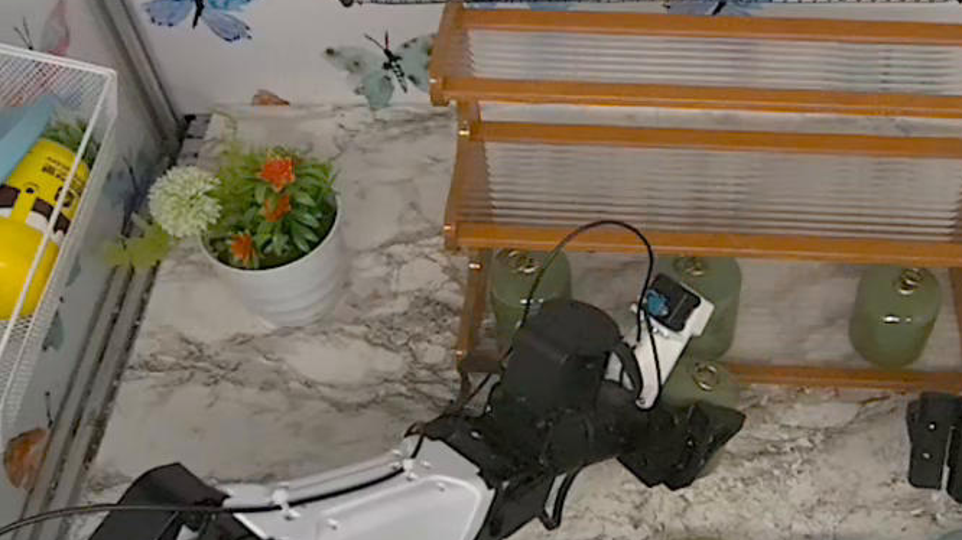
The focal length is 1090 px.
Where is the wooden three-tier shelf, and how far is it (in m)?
(832, 199), 1.165 m
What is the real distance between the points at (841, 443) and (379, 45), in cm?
64.8
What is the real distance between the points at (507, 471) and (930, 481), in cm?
28.9
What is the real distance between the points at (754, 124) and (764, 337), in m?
0.286
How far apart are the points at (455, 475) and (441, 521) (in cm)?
2.8
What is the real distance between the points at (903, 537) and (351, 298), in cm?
56.9
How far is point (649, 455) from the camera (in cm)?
79.5
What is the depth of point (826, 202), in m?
1.158
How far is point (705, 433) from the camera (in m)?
0.790
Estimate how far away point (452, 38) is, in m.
0.892
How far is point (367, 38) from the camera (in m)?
1.184
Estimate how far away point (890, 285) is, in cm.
96.8
